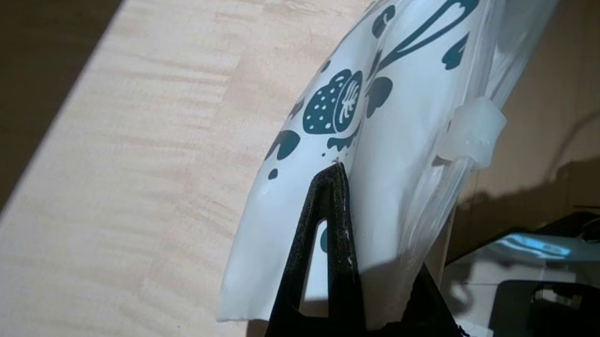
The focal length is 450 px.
1. In this picture, how far from the camera is the surface at (19, 55) in inches? Answer in JSON.
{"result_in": 10.4}
2. What's the depth of the surface at (224, 82) in this frame in inches? Answer in JSON.
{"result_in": 9.8}
3. does the surface at (203, 252) exceed 6.2 inches in distance from the camera
Answer in JSON.
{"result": true}
4. Tell me the distance between the camera and the surface at (538, 179). I need it in inches. Answer in JSON.
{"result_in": 39.9}
5. Measure the straight-line distance from the surface at (19, 55) to the surface at (586, 77). I need it in inches. Answer in JSON.
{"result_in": 48.5}
6. In terms of depth, which comes first from the camera: the surface at (143, 40) or the surface at (235, 215)? Answer in JSON.
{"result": "surface at (235, 215)"}
